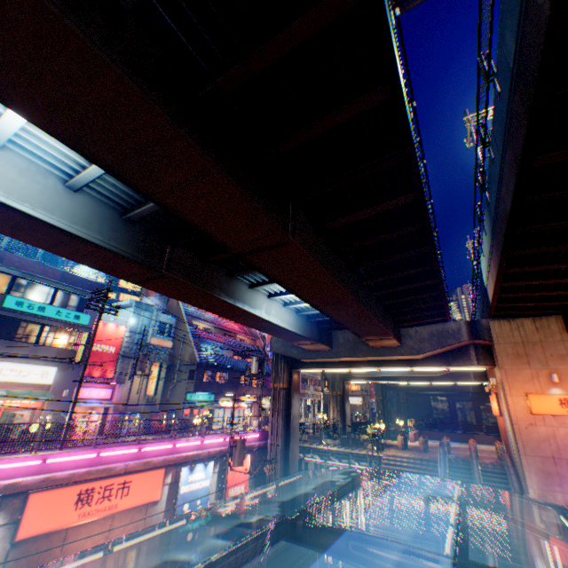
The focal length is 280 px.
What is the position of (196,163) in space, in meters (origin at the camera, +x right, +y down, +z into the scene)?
(-1.71, -2.35, 5.55)

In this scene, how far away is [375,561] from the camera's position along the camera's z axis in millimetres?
5656

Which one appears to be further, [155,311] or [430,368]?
[155,311]

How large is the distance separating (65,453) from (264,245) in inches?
552

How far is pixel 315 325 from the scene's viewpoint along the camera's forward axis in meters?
21.6

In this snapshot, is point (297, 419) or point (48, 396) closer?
point (48, 396)

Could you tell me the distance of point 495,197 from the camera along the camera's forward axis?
10.1 meters

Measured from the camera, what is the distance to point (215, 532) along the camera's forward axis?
19.0 meters

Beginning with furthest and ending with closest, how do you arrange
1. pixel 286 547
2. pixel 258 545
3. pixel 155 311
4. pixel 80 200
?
1. pixel 155 311
2. pixel 286 547
3. pixel 80 200
4. pixel 258 545

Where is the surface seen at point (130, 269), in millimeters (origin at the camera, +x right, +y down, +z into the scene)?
(-5605, -536, 10398)

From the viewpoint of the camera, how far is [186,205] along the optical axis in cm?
678

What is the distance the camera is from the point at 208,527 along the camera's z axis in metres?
18.8

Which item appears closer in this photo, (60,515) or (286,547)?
(60,515)

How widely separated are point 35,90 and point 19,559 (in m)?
16.7

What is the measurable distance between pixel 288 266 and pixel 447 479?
33.6ft

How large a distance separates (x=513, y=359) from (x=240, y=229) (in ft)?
61.3

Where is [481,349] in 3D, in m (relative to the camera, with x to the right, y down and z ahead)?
(13.57, 4.48, 19.52)

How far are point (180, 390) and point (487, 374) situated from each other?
31.2m

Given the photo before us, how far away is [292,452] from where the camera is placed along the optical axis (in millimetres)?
24016

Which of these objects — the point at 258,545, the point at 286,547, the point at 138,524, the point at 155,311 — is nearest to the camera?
the point at 258,545

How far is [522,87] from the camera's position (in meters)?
5.98

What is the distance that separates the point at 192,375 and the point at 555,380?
31655 millimetres

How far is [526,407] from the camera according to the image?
1605cm
